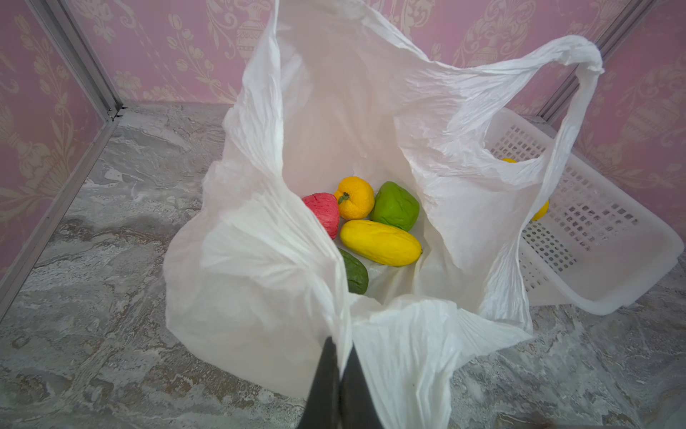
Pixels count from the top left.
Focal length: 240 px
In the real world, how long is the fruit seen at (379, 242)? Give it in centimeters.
It's about 11.8 cm long.

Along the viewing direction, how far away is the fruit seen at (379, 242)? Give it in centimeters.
Looks like 33.7 cm.

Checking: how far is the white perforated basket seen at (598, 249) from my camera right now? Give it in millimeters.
409 mm, roughly.

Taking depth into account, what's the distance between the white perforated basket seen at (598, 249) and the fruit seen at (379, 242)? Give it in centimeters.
Roughly 39.2 cm in a straight line.

